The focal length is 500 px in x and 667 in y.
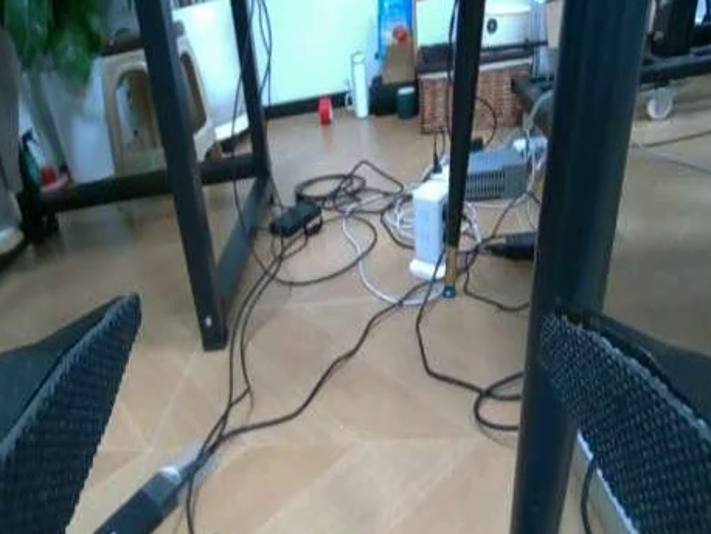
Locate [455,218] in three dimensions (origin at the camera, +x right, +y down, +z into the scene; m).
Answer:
(0.208, -0.076, 1.091)

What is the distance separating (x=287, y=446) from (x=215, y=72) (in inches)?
67.09

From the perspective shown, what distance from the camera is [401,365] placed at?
1.00 metres

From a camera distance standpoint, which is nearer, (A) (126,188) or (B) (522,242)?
(B) (522,242)

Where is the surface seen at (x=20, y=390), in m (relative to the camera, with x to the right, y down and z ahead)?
(-0.059, 0.016, 0.082)

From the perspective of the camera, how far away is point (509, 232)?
54.33 inches

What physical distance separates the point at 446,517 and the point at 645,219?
927 mm

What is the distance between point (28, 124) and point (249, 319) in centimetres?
182.5

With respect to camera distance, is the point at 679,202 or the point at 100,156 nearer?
the point at 679,202

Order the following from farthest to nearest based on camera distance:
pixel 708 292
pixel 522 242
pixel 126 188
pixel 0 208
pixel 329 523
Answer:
1. pixel 126 188
2. pixel 0 208
3. pixel 522 242
4. pixel 708 292
5. pixel 329 523

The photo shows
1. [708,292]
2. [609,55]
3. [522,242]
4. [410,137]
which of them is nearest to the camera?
[609,55]

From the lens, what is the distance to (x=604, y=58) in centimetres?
31.3

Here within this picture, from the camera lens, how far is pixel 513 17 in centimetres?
198.5

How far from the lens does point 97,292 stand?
1.42 meters

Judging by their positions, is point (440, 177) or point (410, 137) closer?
point (440, 177)

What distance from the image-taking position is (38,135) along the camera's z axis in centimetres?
233.0

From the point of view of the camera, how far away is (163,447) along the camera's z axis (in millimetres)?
890

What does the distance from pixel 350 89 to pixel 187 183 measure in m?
1.60

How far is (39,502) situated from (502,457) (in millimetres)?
791

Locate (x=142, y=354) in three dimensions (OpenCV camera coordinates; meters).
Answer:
(-0.503, 0.154, 1.132)

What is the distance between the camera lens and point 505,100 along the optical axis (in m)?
2.02

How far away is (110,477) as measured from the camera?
0.85 metres

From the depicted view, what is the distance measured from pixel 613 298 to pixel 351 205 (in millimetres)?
793
